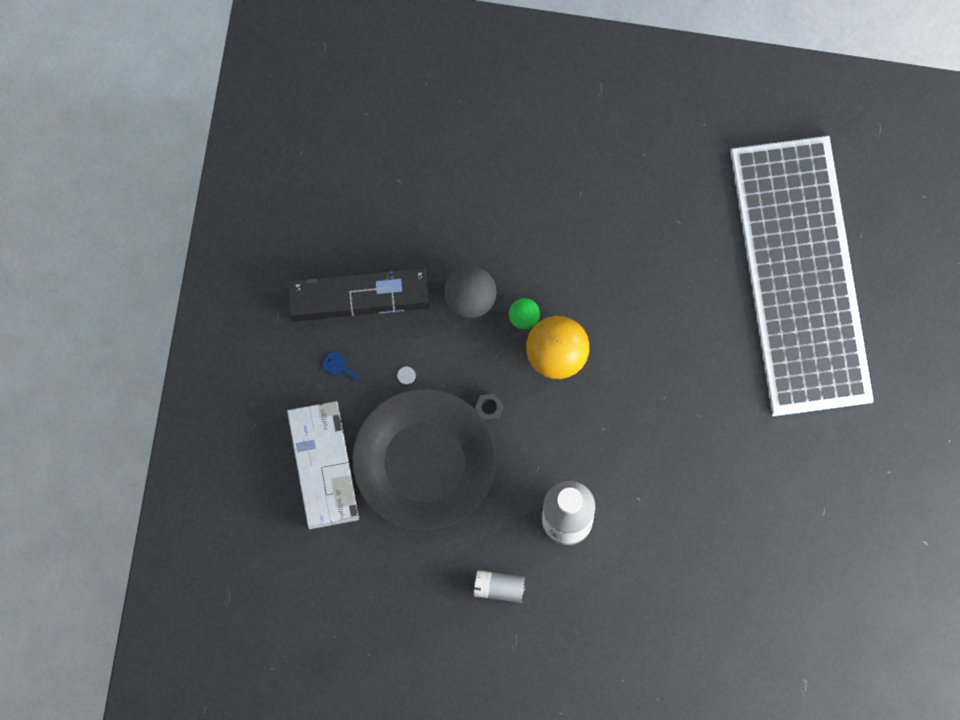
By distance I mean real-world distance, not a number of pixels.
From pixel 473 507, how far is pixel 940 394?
2.041 feet

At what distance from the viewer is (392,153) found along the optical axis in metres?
4.062

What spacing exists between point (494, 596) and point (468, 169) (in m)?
0.569

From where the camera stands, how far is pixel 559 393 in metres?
3.993

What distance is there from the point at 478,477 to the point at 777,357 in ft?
1.365

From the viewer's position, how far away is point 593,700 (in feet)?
12.828

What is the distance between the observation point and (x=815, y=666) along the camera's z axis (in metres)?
3.918

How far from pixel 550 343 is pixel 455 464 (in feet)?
0.658

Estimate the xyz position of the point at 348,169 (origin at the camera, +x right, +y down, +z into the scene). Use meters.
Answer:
(-0.173, -0.250, 4.057)

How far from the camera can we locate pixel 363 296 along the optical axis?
156.80 inches

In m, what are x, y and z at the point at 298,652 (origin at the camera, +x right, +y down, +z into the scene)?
(-0.231, 0.372, 3.924)

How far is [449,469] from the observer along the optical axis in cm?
396.9

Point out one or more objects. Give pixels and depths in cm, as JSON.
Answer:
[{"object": "box", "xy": [358, 294], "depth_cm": 398.3}]

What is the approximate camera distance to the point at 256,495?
396.7 centimetres

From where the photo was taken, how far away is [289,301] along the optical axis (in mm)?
3982
